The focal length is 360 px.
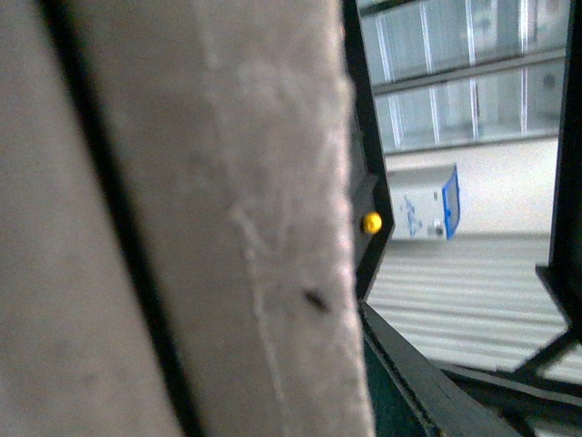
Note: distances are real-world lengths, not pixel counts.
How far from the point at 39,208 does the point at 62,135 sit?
0.01m

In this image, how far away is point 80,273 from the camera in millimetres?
53

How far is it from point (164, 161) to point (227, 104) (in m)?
0.01

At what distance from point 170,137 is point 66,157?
0.01 m

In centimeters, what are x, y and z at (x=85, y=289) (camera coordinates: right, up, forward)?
(-3.0, -1.0, 5.3)

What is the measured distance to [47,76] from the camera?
0.162 feet

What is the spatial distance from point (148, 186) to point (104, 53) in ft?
0.06

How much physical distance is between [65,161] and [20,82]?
0.43 inches

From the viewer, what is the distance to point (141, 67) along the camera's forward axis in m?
0.05

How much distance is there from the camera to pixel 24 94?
0.155 feet

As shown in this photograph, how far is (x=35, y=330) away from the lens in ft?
0.16

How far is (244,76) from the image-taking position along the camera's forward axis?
5.2 cm

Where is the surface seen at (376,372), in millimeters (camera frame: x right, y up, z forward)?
(18, -31, 74)

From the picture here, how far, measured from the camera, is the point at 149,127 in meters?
0.05

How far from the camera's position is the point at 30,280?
0.158 feet

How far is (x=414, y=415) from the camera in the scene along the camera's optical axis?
2.57 inches

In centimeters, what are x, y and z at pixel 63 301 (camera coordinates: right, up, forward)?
(-3.2, -1.1, 5.1)
